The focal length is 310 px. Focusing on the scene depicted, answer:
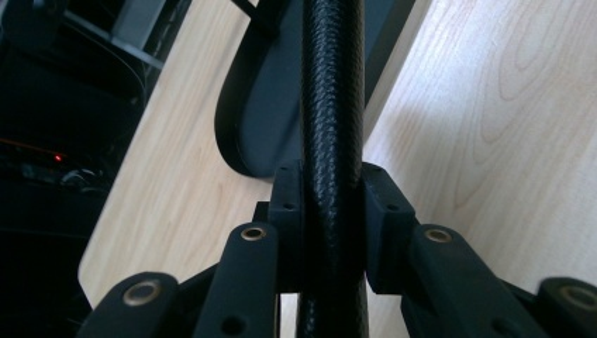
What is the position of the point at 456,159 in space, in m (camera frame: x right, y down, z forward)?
(0.106, -0.006, 0.204)

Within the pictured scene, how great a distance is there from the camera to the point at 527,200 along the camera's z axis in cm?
17.8

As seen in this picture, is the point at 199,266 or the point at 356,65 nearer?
the point at 356,65

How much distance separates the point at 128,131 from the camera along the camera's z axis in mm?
1559

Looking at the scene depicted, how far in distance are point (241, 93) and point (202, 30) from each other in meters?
0.166

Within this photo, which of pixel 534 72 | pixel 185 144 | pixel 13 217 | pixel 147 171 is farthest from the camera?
pixel 13 217

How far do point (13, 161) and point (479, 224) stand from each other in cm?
186.0

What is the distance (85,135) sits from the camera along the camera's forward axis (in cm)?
149.7

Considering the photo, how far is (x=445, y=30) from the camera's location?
0.228 metres

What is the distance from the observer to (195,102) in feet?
1.307

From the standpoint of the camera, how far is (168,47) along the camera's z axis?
1.419 meters

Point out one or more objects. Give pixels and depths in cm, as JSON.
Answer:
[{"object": "black rod", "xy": [332, 99], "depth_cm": 9.5}]

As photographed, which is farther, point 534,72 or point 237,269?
point 534,72

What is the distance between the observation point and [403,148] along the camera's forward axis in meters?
0.227

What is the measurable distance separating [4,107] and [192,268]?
1513 millimetres

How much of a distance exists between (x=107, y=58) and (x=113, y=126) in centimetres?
35.6

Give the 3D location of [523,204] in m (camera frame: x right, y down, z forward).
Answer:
(0.132, 0.021, 0.178)

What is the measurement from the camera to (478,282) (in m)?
0.056
